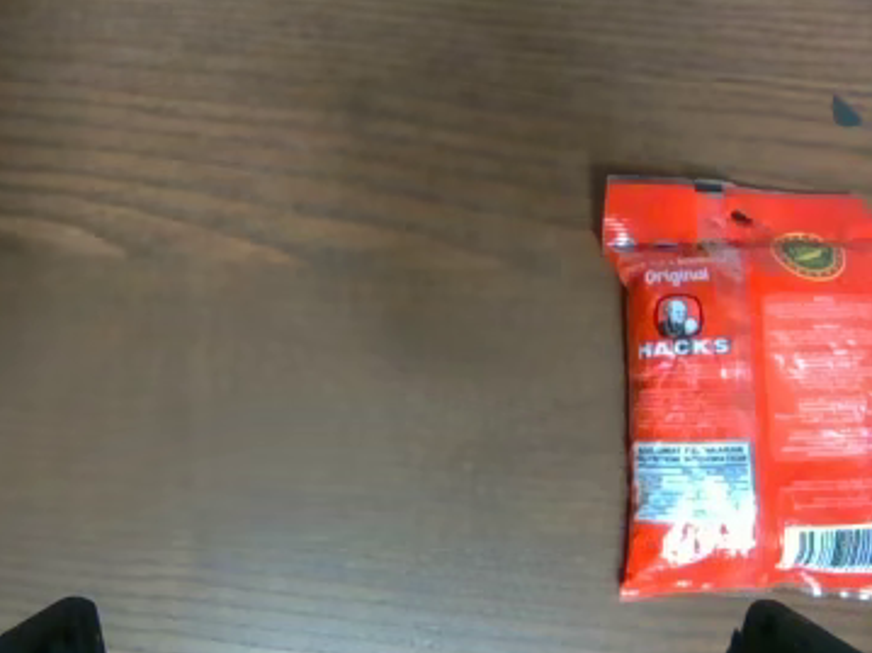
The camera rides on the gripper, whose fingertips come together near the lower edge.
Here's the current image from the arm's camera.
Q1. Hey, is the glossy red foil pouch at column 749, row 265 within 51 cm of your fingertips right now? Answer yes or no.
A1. yes

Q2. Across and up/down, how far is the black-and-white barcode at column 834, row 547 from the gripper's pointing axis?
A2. right 15.6 cm / down 11.5 cm

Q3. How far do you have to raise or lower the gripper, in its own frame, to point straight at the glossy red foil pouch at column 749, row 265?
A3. down 2.7 cm

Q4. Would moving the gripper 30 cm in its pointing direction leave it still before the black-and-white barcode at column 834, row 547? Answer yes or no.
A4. no

